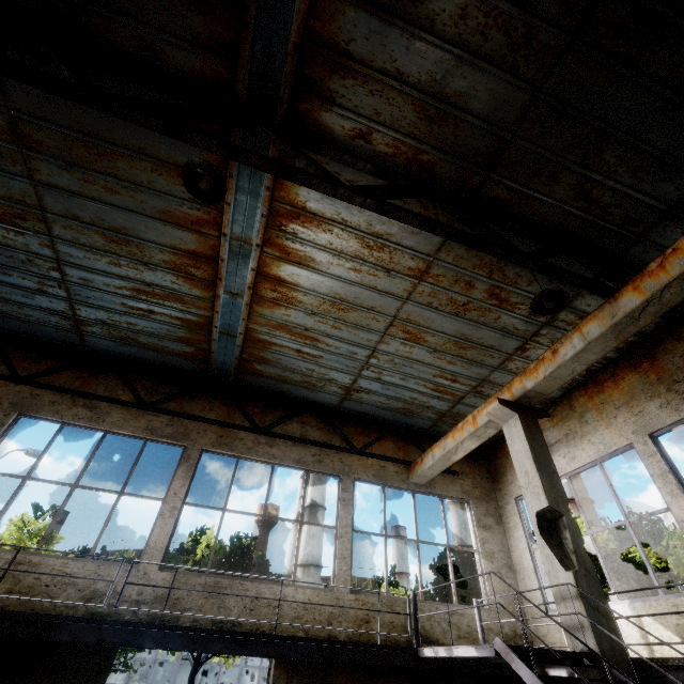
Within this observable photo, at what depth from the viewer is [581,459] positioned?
8320 mm

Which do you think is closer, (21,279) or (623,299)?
(623,299)

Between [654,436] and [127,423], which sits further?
[127,423]

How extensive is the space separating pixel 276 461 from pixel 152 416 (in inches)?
133

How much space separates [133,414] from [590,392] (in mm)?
11504

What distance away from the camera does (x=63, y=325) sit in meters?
8.60

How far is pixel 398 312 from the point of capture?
7.72m

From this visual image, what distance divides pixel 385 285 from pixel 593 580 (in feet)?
19.1

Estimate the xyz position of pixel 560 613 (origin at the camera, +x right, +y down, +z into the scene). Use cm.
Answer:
(297, 369, 464)

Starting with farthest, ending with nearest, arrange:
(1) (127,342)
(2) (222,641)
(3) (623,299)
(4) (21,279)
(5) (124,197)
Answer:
(1) (127,342)
(4) (21,279)
(5) (124,197)
(3) (623,299)
(2) (222,641)

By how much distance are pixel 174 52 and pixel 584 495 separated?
7801 cm

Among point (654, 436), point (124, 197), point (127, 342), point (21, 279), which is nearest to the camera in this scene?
point (124, 197)

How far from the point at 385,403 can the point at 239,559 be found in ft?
51.2

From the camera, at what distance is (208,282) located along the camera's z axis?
24.6ft

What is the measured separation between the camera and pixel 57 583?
20.5 feet

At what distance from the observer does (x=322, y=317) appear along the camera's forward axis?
8.01m

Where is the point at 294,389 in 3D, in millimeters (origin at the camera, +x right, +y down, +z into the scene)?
(-1411, 1411, 10148)

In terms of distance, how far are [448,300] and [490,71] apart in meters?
3.93

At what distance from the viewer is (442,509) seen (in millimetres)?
9820

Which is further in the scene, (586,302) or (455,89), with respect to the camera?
(586,302)

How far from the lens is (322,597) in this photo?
7445 millimetres

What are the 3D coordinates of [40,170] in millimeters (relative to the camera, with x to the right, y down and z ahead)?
(-5162, -2933, 5848)

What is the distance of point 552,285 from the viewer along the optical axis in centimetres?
691
